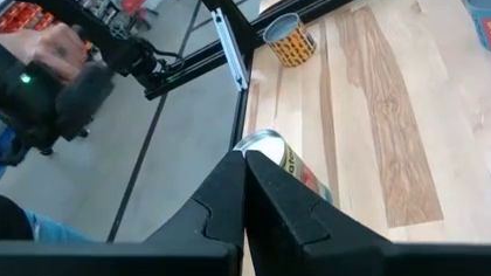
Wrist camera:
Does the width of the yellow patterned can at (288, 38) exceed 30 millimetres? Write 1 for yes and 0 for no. 1
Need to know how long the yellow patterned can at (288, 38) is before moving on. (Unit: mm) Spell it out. Eighty-seven millimetres
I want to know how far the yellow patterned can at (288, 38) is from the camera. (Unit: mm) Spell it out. Five hundred seventy millimetres
